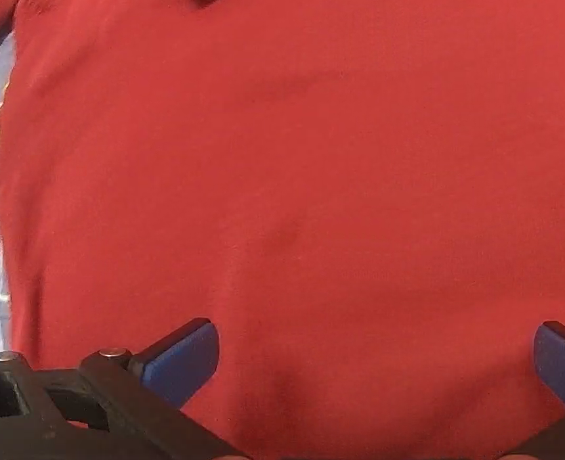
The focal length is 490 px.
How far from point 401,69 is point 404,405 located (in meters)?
0.150

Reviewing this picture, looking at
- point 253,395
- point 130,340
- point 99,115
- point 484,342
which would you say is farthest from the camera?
point 99,115

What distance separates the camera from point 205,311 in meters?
0.231

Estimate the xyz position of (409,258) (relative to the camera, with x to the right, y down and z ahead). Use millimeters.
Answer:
(53, 12, 203)

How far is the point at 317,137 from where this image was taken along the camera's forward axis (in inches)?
8.83

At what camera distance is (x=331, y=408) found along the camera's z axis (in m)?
0.205

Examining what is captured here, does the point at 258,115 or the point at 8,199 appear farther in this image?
the point at 8,199

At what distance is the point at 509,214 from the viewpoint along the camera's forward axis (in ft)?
0.625

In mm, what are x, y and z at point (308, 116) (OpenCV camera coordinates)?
(11, -53, 227)

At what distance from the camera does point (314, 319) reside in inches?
8.40

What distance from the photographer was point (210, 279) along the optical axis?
9.15 inches

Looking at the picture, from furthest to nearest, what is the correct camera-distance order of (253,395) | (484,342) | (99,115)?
(99,115) → (253,395) → (484,342)

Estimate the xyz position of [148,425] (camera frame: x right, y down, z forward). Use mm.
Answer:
(-22, 30, 71)

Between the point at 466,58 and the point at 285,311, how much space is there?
0.142 metres

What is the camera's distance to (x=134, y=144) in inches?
10.19

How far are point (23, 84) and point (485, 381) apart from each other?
329 mm

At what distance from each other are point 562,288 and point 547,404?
50 millimetres

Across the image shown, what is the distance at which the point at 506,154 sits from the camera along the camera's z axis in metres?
0.194

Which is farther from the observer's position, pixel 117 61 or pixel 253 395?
pixel 117 61

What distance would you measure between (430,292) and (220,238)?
100 mm

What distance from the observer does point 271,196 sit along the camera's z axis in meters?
0.228

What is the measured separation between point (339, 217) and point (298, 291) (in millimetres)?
37

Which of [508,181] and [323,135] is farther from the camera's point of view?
[323,135]
